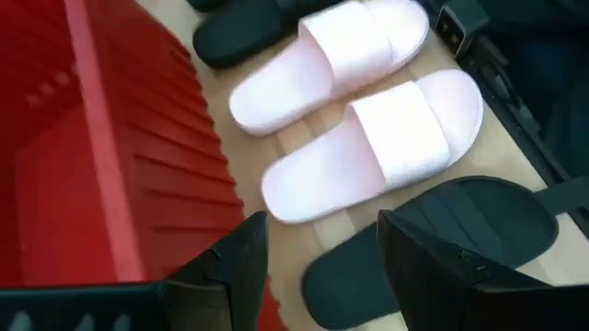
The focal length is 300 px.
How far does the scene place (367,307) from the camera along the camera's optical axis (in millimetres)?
294

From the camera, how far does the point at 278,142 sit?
383mm

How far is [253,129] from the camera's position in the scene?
1.208 ft

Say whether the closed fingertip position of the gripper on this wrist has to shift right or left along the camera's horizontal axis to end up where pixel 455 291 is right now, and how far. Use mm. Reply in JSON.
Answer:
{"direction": "right", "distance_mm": 23}

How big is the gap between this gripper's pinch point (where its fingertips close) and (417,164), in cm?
20.3

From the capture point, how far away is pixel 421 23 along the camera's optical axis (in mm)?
325

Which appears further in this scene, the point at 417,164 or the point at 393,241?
the point at 417,164

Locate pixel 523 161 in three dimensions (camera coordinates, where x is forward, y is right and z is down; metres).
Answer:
(0.294, 0.226, -0.007)

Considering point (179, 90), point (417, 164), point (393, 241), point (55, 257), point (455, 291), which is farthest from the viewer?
point (55, 257)

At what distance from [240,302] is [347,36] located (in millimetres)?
312

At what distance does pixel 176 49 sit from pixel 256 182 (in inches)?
7.93

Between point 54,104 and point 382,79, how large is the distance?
1.619 feet

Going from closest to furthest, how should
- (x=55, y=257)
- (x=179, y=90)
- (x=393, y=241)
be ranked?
(x=393, y=241)
(x=179, y=90)
(x=55, y=257)

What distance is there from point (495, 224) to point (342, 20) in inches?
10.08

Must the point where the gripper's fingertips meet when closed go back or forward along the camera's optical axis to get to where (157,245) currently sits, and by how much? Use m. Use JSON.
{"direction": "forward", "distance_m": 0.093}

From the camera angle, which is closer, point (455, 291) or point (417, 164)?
point (455, 291)

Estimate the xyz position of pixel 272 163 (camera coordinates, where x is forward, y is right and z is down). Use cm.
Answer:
(37.9, -3.1, -0.7)

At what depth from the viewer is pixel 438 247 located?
7.4 centimetres

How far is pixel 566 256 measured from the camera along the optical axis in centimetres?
26.8

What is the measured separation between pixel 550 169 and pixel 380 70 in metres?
0.195

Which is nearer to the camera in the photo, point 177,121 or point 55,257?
point 177,121

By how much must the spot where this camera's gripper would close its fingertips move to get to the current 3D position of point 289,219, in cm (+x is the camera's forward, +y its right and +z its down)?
(21.9, -1.8, 3.7)

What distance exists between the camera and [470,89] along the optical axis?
0.293 meters

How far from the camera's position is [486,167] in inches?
11.93

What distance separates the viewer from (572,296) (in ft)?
0.126

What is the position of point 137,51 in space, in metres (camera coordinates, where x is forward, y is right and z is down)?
(0.292, -0.157, -0.116)

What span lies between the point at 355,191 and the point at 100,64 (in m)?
0.252
